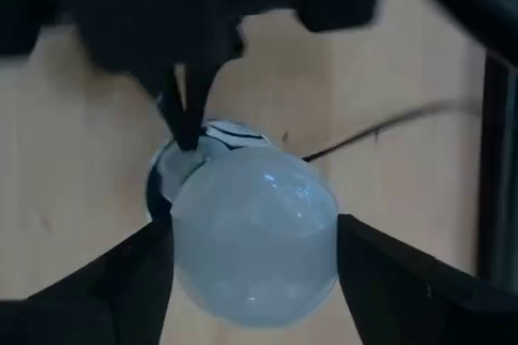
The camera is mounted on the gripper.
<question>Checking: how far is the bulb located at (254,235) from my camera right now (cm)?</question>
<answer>9.9</answer>
